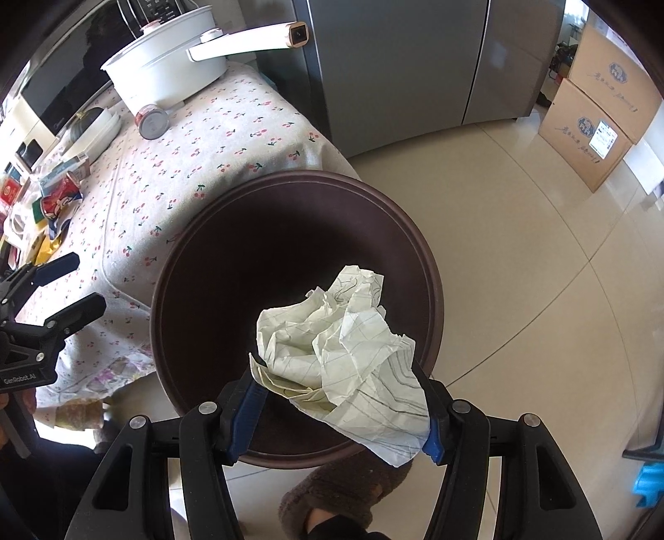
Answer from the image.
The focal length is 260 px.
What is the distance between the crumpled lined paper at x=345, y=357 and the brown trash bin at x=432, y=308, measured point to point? About 11.2 cm apart.
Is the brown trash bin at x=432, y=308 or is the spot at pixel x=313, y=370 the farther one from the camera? The brown trash bin at x=432, y=308 lies farther out.
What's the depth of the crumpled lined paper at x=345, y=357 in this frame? 8.6 cm.
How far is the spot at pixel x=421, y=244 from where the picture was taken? Looks like 18.8 cm.
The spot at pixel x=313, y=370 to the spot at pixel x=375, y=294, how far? 4.0 cm or so.
